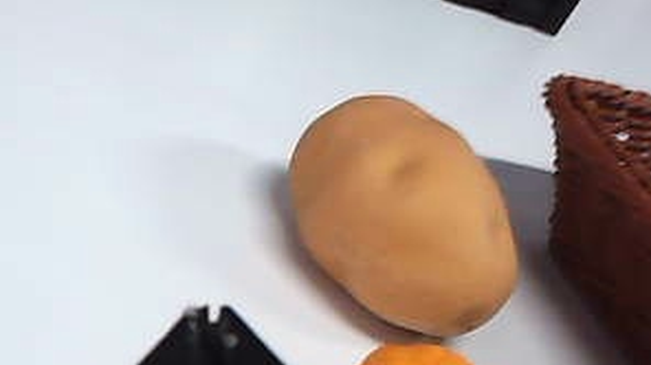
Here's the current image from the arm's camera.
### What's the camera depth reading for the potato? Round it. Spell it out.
Thirty centimetres

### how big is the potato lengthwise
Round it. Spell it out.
Nine centimetres

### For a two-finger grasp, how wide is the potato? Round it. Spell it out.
Six centimetres

